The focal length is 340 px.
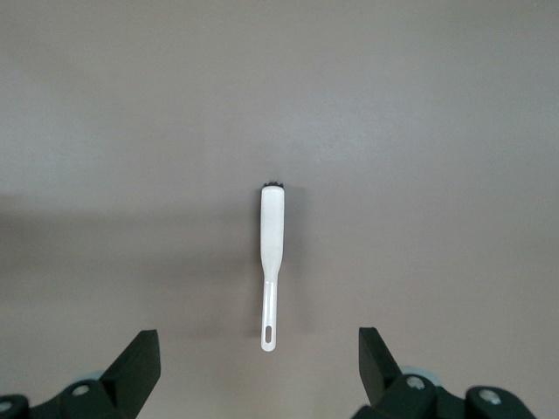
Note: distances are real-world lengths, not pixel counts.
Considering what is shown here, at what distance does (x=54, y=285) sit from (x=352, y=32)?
2.332 feet

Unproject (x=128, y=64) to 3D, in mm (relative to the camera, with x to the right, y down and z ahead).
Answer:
(-264, -254, 580)

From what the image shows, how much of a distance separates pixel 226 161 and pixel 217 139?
4.1 centimetres

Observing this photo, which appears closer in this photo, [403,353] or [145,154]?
[145,154]

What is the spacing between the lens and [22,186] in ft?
2.00

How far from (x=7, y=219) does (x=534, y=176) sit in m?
0.96

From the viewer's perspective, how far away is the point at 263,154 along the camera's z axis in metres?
0.60

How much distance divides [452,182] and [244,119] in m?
0.39

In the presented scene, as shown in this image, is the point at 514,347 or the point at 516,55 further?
the point at 514,347

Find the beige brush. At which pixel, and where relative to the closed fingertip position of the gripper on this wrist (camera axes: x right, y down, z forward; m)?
[272, 245], offset (-0.005, -0.001, 0.409)

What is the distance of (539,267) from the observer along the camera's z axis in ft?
2.04

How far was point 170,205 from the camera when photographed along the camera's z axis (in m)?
0.61

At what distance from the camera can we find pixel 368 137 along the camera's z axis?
59.4cm

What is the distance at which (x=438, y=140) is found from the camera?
593 millimetres

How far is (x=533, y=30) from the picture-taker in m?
0.57

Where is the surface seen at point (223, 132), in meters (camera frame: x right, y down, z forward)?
(-0.103, -0.138, 0.594)

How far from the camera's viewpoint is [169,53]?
1.892 feet
